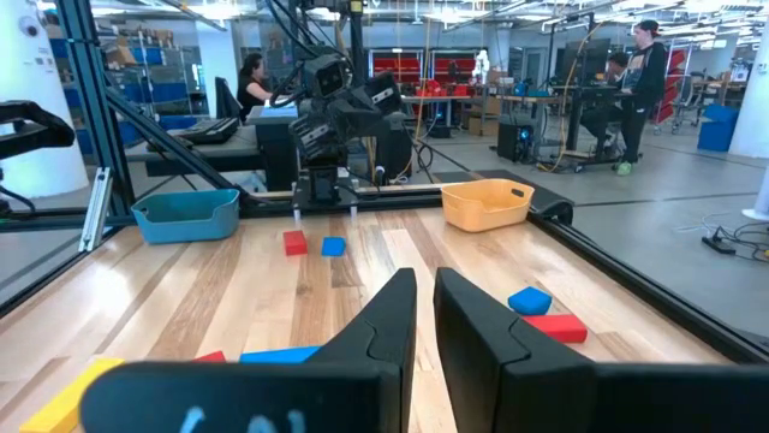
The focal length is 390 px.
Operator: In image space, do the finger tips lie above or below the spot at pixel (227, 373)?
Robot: In the picture, the finger tips are above the spot at pixel (227, 373).
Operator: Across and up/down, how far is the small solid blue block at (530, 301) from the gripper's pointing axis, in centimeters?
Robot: The alignment correction needed for the small solid blue block at (530, 301) in the gripper frame is 14.0 centimetres right and 17.3 centimetres down.
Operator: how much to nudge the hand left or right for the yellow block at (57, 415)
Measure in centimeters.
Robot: Looks like 25.6 centimetres left.
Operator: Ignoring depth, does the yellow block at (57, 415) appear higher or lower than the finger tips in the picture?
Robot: The yellow block at (57, 415) is lower in the picture.
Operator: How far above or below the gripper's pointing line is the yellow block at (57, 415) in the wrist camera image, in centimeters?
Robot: Estimate: 17.8 centimetres down.
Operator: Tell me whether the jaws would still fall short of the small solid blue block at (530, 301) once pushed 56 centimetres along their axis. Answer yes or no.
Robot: No
